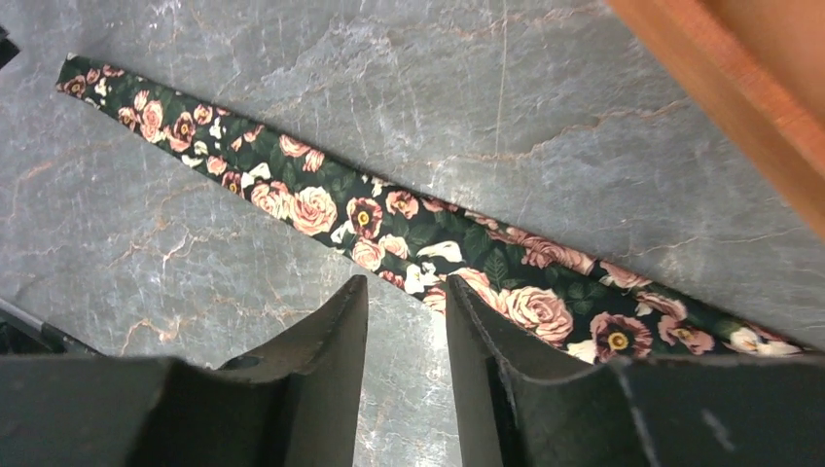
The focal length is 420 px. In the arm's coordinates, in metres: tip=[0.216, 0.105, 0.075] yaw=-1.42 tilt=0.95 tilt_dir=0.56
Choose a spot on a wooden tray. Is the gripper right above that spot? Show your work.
Wooden tray: pixel (740, 49)
Spot straight below the gripper: (465, 265)
Error right in the picture: about 0.097 m
Error up in the picture: about 0.070 m
Picture right, in the arm's axes = (cos(yaw), sin(yaw)) = (cos(-1.42), sin(-1.42)) = (0.150, -0.989)
Picture up, in the arm's axes = (-sin(yaw), cos(yaw)) = (0.989, 0.150)
Move = error right * picture right + error up * picture up = 0.097 * (0.150, -0.989) + 0.070 * (0.989, 0.150) = (0.084, -0.085) m
Goal = tip + move = (0.216, 0.105) + (0.084, -0.085) = (0.300, 0.020) m
Distance to move = sqrt(0.084^2 + (-0.085)^2) = 0.120 m
Lined up (within 0.02 m)? 0.120 >= 0.02, so no
